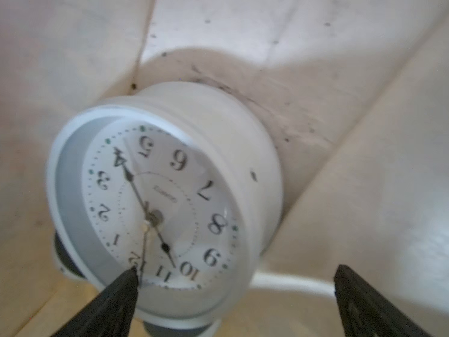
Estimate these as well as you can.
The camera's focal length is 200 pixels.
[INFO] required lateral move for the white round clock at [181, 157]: left
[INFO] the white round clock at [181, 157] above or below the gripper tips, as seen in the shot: above
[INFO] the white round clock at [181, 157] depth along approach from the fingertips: 2.3 centimeters
